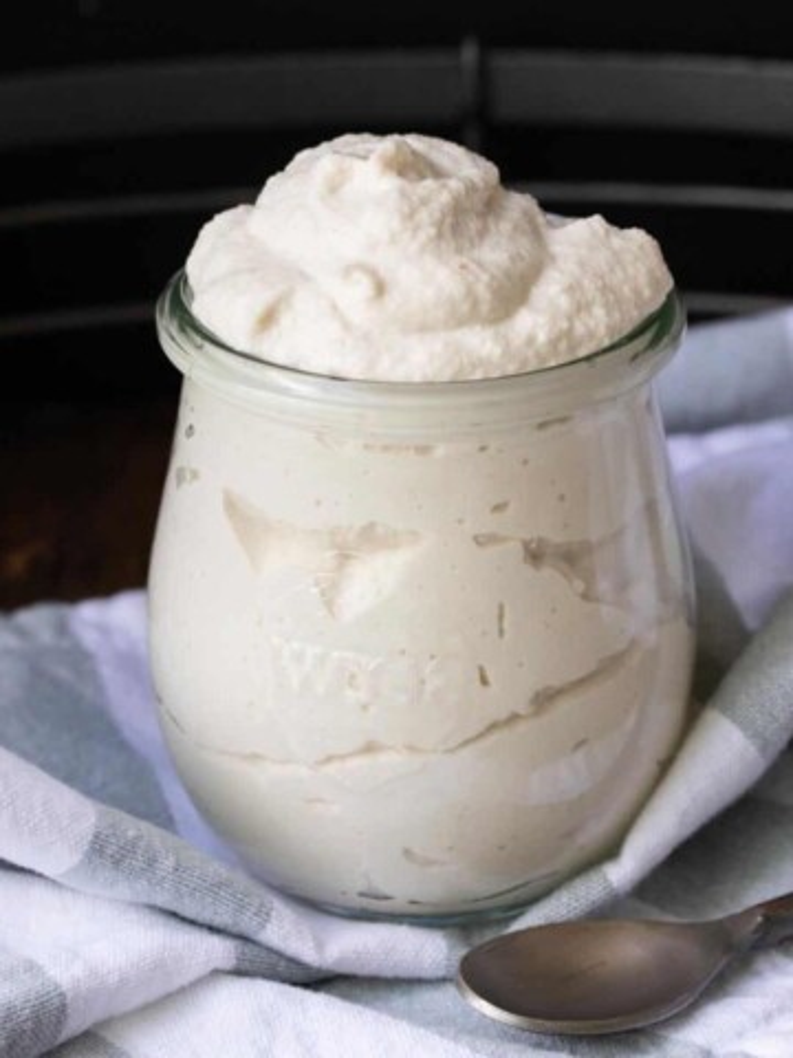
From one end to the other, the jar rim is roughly 0.066 m.
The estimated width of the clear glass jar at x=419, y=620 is 0.073 m.
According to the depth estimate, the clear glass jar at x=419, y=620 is 0.393 m from the camera.
